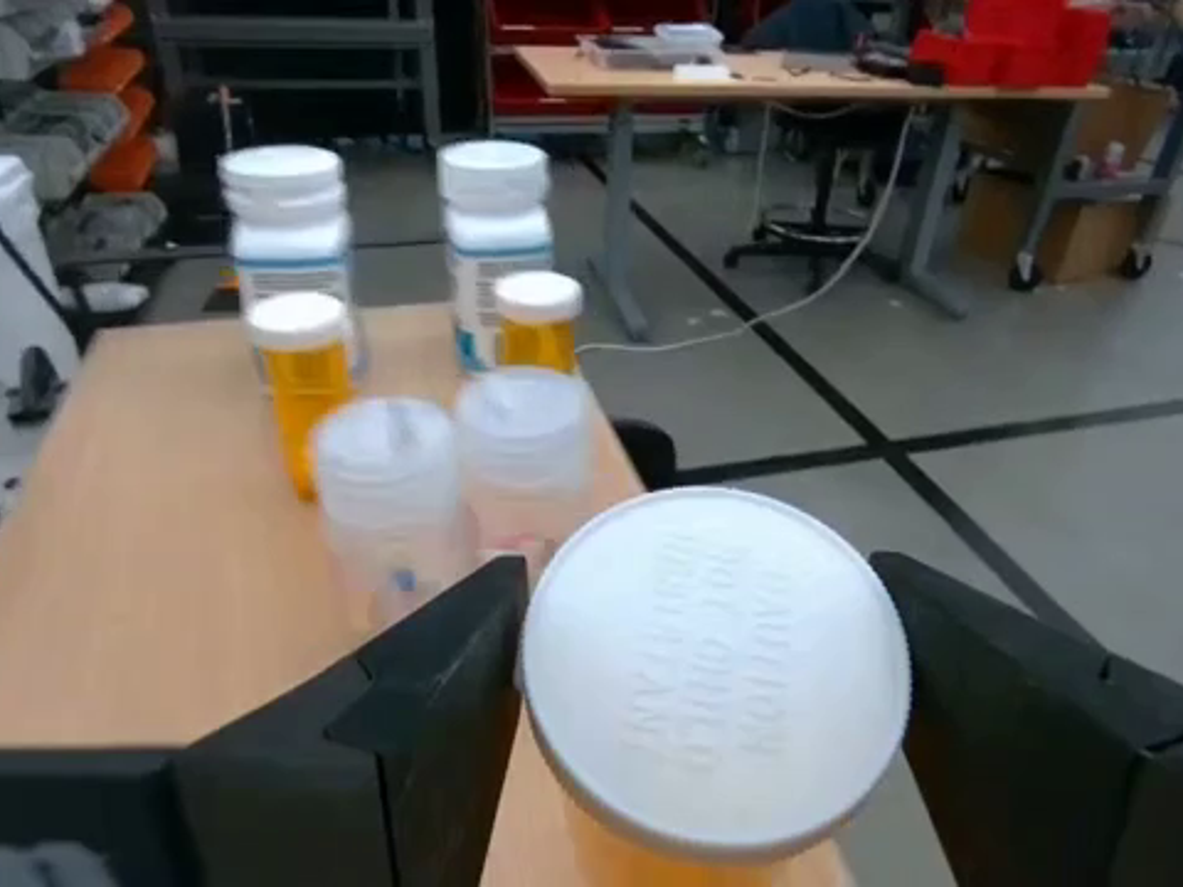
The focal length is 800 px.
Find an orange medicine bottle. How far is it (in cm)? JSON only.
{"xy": [299, 321], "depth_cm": 22.1}
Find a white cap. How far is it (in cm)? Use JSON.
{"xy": [715, 651], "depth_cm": 9.1}
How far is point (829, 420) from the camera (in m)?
2.192
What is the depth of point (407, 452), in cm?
17.6
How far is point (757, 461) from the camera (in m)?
2.006
